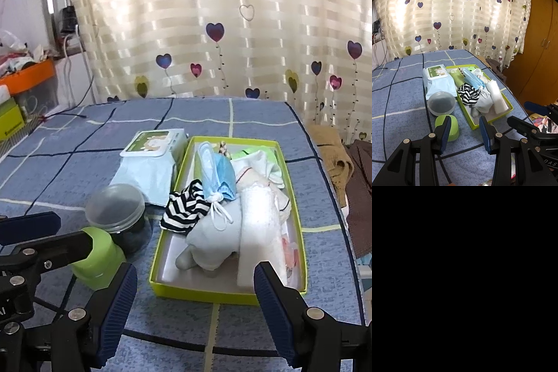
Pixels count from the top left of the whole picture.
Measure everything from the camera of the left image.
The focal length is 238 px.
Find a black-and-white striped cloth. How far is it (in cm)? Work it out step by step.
Position in the image: (185, 209)
Edges: (163, 229), (203, 189)
Apparent span = sqrt((203 - 163)**2 + (229 - 189)**2) = 57 px
Real span ~ 6.1 cm
Depth = focal length * real span / apparent span = 238 * 6.1 / 57 = 25.5 cm
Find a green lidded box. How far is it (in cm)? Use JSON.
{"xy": [98, 257], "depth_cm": 20.8}
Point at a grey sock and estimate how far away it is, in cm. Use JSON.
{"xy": [214, 242], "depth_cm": 23.1}
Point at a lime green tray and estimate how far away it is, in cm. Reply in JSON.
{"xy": [170, 286], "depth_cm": 21.6}
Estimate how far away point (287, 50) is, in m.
0.567
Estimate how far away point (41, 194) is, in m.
0.376
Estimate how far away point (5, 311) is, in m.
0.067
